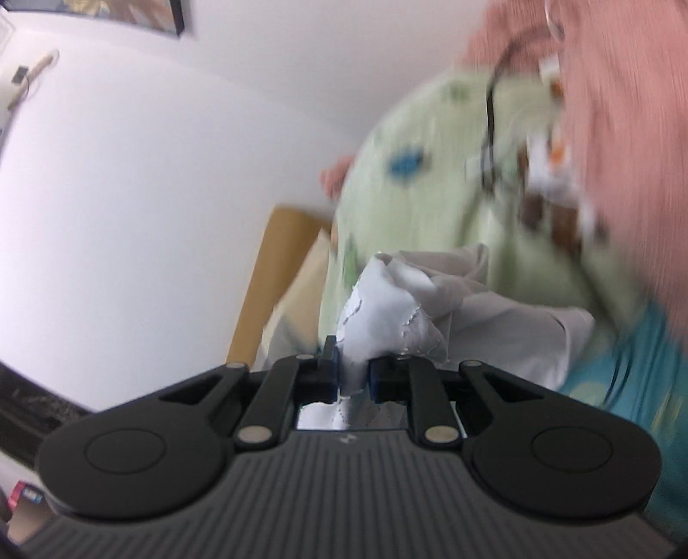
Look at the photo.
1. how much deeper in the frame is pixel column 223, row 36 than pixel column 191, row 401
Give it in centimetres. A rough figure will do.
~60 cm
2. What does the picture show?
A black gripper holds a crumpled white cloth in front of pale green, pink and teal fabrics, with a white wall to the left.
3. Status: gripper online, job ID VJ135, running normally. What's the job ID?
VJ135
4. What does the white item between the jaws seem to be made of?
Soft fabric
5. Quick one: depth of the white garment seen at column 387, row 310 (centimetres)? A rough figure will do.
~12 cm
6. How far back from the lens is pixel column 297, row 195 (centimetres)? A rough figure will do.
~118 cm
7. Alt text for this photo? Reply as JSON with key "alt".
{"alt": "A black two-jaw gripper holding a piece of white cloth, with patterned and pink fabrics nearby"}
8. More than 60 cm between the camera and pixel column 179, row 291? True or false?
true
